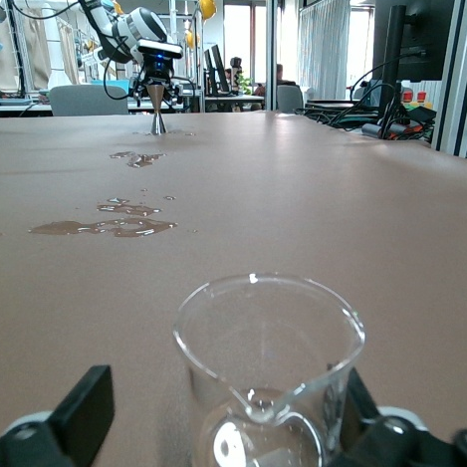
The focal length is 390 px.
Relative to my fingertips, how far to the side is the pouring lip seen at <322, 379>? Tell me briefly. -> 4.1 cm right, approximately.
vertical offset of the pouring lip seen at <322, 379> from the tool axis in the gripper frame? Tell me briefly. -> Around 0.4 cm down, I think.
